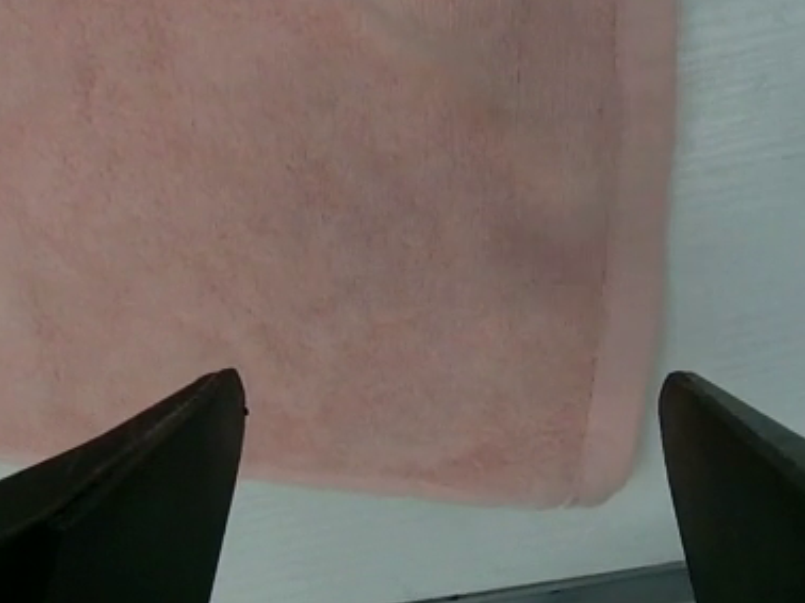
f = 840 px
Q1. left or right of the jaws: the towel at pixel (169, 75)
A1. left

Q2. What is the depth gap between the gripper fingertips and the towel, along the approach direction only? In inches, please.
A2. 4.0

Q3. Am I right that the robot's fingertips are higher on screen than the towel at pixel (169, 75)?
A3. no

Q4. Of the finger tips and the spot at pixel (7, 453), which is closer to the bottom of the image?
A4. the spot at pixel (7, 453)

